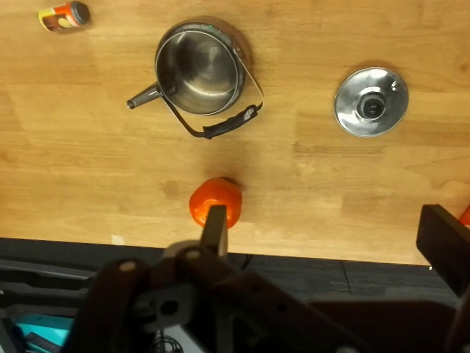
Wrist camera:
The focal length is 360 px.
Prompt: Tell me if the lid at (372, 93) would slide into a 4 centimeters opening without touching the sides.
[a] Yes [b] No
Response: [b] No

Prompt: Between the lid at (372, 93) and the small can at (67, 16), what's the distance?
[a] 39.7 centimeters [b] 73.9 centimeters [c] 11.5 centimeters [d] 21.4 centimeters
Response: [a] 39.7 centimeters

